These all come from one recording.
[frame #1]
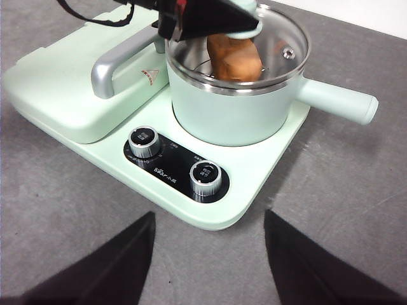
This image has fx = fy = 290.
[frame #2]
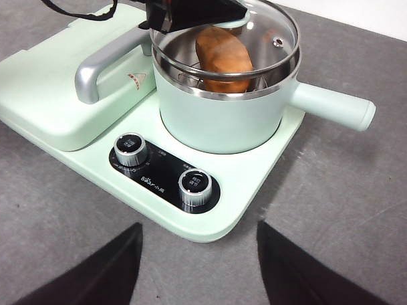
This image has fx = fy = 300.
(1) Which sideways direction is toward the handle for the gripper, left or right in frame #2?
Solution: Right
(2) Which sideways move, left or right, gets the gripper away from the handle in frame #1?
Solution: Left
